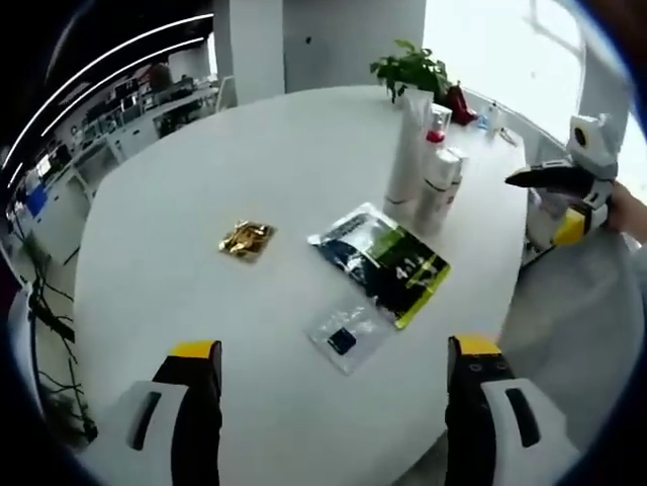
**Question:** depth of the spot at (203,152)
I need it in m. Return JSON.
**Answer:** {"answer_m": 0.483}

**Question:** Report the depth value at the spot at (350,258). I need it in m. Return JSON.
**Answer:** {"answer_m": 0.261}

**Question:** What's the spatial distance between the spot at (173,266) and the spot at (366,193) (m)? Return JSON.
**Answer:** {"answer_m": 0.328}

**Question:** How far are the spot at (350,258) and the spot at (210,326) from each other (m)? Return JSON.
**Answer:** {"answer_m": 0.186}

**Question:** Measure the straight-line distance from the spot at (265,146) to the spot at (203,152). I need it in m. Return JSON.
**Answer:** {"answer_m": 0.190}

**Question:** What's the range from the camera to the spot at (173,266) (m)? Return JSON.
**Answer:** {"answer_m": 0.250}

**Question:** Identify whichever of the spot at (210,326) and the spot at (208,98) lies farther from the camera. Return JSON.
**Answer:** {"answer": "spot at (208,98)"}

